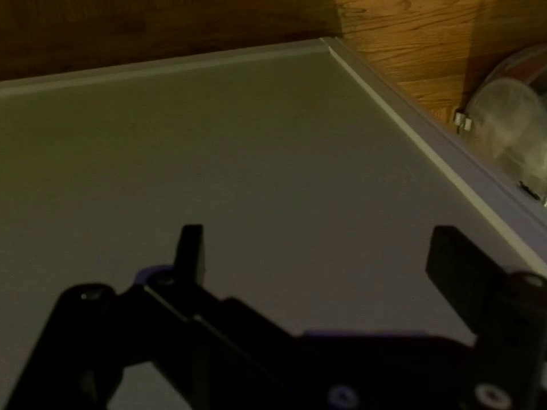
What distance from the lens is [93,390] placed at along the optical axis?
3.26 inches

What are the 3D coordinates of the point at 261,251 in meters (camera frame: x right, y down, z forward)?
(-0.015, 0.054, 0.476)

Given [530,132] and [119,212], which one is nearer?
[119,212]

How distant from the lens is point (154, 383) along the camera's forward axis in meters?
0.339

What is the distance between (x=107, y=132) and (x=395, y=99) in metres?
0.564

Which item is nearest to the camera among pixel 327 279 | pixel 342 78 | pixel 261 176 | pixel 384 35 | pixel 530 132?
pixel 327 279

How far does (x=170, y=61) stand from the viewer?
3.899 feet

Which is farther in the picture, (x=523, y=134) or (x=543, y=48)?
(x=543, y=48)

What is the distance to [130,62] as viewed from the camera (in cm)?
124.9

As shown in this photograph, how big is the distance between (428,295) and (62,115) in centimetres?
86.7

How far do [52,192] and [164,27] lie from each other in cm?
77.1

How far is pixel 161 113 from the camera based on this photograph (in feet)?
2.878

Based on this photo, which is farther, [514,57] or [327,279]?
[514,57]

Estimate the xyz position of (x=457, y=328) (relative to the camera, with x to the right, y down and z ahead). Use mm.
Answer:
(159, 108, 377)

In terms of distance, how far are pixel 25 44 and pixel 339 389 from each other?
4.728 feet

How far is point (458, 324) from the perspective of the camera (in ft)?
1.251

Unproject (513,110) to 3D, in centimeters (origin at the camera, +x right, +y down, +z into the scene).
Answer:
(67.1, -26.7, 123.8)

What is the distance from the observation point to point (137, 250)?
496 millimetres

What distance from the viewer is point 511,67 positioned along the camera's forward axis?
1325 mm

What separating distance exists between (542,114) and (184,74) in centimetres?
92.9

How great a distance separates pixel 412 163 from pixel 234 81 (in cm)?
55.4

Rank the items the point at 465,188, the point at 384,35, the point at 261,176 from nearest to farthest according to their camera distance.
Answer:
1. the point at 465,188
2. the point at 261,176
3. the point at 384,35

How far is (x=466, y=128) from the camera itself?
1448mm
